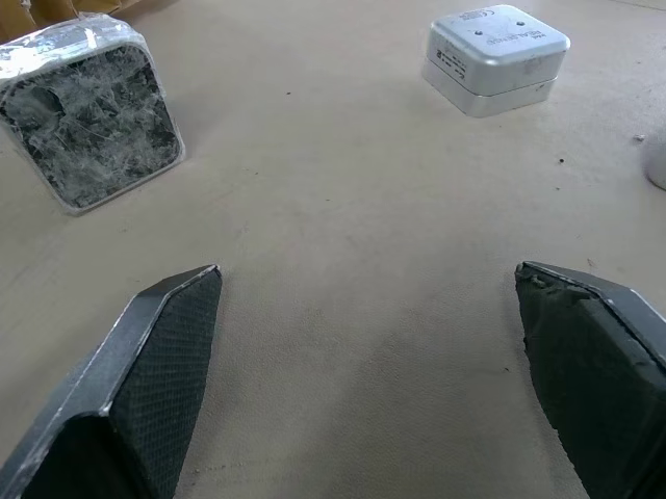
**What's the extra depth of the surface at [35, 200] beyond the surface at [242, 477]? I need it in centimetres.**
~5.5 cm.

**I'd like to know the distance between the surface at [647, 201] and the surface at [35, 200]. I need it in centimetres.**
~19.9 cm.

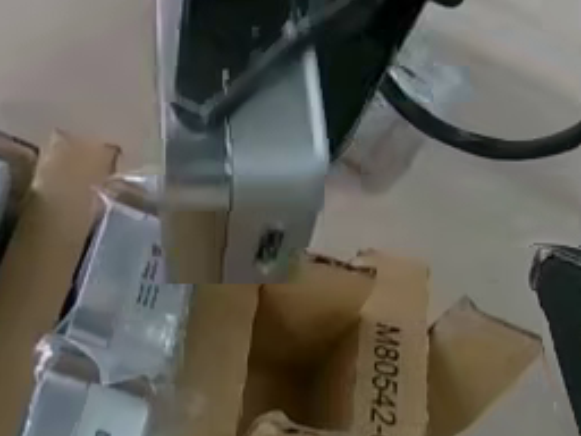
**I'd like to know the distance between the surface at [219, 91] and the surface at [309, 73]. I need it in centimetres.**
~1.2 cm.

